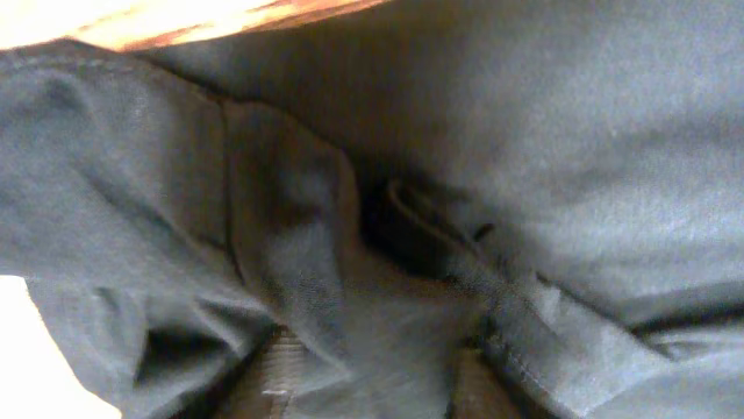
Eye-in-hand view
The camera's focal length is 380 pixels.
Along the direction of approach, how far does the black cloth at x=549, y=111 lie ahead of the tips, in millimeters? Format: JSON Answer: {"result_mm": 37}
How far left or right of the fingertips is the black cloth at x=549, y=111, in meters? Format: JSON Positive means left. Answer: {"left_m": -0.050}
